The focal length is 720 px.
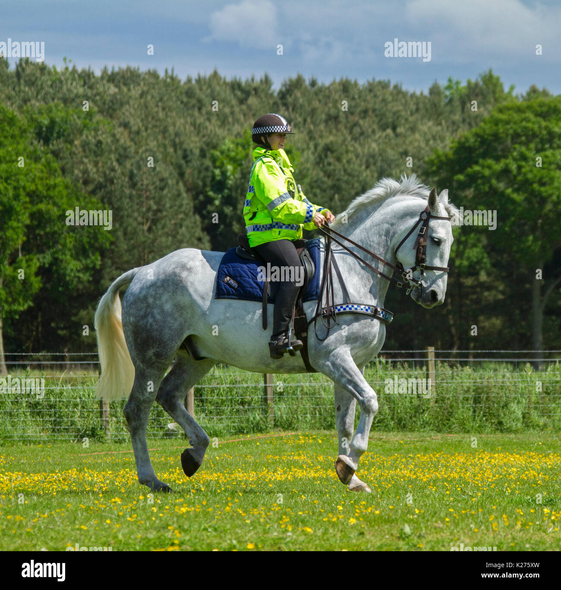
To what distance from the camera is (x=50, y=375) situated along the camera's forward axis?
18.1 meters

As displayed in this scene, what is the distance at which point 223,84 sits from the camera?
242ft

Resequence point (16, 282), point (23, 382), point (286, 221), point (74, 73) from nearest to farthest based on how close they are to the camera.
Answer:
point (286, 221), point (23, 382), point (16, 282), point (74, 73)

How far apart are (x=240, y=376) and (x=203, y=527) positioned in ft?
42.7

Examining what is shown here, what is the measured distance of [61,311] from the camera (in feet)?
153

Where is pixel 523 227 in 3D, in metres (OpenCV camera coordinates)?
(16.26, -4.51, 48.47)

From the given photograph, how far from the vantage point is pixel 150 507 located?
6.47 m

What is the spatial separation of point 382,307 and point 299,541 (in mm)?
3334

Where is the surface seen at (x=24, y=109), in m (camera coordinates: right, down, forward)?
(-17.01, -12.34, 48.12)

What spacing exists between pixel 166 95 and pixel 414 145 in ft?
74.9

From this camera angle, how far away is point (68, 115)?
4994cm

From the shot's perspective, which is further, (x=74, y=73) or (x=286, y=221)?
(x=74, y=73)

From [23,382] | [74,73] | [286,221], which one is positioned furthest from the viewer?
[74,73]

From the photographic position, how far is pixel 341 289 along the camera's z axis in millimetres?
7688

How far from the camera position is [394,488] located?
26.2ft

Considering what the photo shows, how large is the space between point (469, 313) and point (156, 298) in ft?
148

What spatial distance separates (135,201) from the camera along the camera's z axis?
47.5 metres

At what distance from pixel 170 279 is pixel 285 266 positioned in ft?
4.61

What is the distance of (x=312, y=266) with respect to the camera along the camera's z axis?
778 cm

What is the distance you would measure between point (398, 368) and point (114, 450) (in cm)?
792

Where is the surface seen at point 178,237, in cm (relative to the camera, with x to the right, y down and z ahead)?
(-681, -384, 4809)

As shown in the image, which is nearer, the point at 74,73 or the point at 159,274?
the point at 159,274

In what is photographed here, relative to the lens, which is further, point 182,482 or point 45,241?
point 45,241
